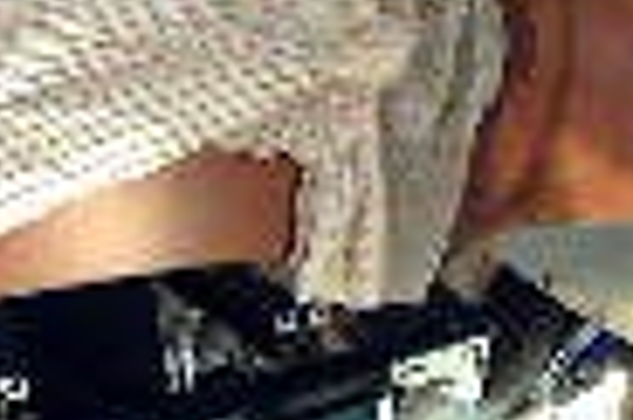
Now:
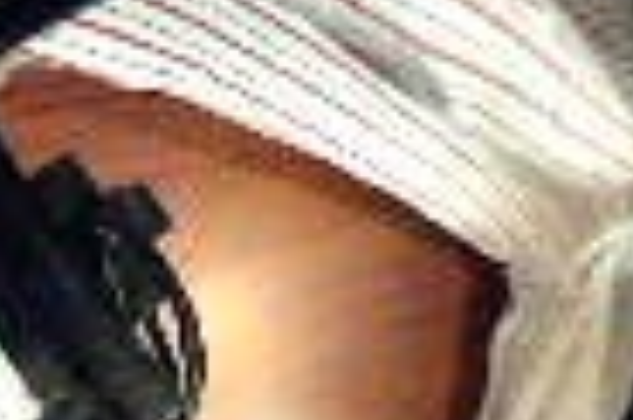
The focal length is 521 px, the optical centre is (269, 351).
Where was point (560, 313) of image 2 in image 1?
[317, 148]
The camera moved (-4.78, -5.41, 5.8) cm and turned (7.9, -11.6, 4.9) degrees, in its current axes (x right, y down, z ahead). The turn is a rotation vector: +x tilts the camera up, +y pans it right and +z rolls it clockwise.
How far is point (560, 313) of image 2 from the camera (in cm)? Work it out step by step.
In image 1: (317, 148)
Lens distortion: too large to triangulate
Estimated depth ≈ 18.8 cm
